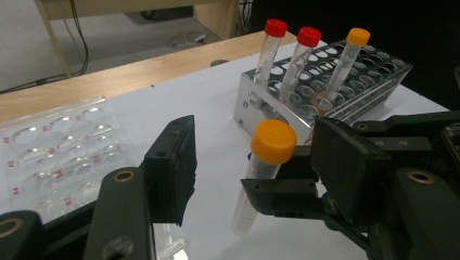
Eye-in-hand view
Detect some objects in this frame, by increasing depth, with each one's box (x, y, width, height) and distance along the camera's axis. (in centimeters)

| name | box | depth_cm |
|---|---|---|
| red-capped test tube | [231, 119, 66, 117] | 11.3 |
| clear plastic well plate | [0, 96, 133, 127] | 16.6 |
| red-capped test tube | [280, 27, 41, 74] | 22.0 |
| red-capped test tube | [254, 18, 34, 68] | 22.7 |
| metal test tube rack | [233, 40, 179, 104] | 30.9 |

